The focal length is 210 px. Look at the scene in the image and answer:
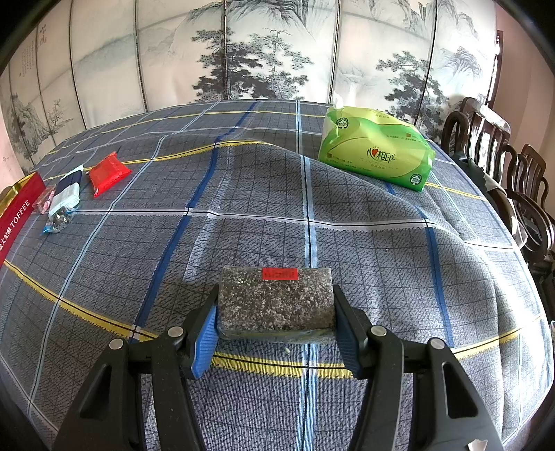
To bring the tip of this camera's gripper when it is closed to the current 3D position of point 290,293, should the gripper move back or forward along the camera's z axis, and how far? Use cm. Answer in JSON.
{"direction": "back", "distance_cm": 2.7}

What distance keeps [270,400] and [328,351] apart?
41 millimetres

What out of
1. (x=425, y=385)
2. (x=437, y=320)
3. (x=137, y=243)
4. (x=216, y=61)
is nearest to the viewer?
(x=425, y=385)

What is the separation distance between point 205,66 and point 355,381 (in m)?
1.112

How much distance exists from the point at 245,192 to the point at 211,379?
155 mm

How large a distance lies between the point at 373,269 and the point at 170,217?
6.66 inches

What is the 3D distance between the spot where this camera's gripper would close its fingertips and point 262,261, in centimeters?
2.5

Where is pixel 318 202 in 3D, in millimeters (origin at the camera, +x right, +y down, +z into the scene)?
(36, -28, 178)

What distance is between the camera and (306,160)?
19.8cm

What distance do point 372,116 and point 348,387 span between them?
25.4 cm

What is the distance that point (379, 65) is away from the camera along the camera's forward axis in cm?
68.2

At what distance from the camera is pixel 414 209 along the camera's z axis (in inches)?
6.16

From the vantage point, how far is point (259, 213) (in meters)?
0.175

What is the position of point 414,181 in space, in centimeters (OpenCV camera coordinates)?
(15.7, -6.1, 20.2)

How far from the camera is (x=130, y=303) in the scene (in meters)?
0.114

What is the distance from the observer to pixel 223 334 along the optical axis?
9.5 centimetres

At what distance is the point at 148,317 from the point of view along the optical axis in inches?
4.28

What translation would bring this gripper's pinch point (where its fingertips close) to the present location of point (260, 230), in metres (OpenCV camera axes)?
(-0.013, -0.040, 0.030)

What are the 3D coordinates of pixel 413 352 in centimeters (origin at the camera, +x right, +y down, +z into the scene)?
(5.5, 4.7, 6.3)

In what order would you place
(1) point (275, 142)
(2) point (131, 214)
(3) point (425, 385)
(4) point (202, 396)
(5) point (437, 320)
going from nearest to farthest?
(3) point (425, 385), (4) point (202, 396), (5) point (437, 320), (2) point (131, 214), (1) point (275, 142)

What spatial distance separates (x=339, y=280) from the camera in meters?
0.132

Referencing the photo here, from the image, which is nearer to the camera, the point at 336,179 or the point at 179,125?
the point at 336,179

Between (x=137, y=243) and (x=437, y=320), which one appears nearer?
(x=437, y=320)

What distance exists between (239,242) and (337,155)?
143 millimetres

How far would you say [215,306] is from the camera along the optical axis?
0.097 m

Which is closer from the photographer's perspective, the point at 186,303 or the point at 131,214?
the point at 186,303

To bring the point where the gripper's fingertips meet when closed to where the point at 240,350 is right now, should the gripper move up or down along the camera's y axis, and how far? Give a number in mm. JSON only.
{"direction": "down", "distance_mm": 25}
